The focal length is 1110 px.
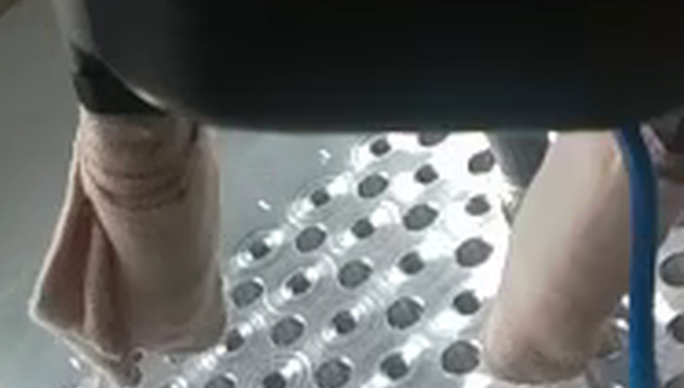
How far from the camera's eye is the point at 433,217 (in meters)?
0.253

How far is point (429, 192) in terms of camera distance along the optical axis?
259 mm

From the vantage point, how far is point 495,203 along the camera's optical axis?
0.246 meters

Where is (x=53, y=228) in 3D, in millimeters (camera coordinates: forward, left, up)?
(1646, 432, -52)

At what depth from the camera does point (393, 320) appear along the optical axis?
23.6 centimetres

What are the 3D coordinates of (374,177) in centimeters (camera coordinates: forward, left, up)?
(27.2, -0.8, 0.4)

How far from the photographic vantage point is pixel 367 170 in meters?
0.275

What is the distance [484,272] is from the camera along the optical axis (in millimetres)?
233

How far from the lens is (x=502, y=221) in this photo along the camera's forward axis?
0.793ft

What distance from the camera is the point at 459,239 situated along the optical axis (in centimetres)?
24.3

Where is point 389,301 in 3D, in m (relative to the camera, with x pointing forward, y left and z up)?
(0.239, -0.010, -0.023)

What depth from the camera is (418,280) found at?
240 millimetres
